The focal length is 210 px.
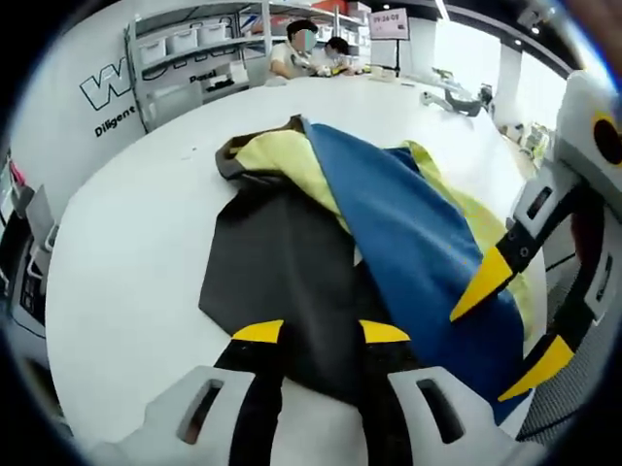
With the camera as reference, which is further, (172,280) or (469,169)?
(469,169)

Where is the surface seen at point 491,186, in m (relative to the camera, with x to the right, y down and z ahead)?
(0.271, -0.071, 0.227)

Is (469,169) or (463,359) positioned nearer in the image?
(463,359)

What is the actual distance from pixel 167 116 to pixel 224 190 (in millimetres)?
1759

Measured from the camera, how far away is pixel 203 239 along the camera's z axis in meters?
0.178

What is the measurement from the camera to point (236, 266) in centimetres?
15.4

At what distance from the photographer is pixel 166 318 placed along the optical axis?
12.4cm

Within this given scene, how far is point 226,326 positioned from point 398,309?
4.50 inches

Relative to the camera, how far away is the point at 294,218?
180 mm

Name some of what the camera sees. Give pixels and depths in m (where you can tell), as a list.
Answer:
- template [282, 282]: 0.139 m
- round white table [126, 252]

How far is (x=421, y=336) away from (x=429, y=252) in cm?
6.1

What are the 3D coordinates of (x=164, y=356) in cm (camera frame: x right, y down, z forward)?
(-11.5, 9.4, 10.3)

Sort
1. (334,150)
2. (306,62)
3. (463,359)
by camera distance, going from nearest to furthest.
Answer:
1. (463,359)
2. (334,150)
3. (306,62)

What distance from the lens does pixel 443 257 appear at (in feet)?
0.426

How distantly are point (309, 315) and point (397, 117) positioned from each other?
1.554 ft

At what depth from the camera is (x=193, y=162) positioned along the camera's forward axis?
0.963ft

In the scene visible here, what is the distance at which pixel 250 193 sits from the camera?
0.643ft

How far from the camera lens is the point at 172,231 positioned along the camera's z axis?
18.7 centimetres
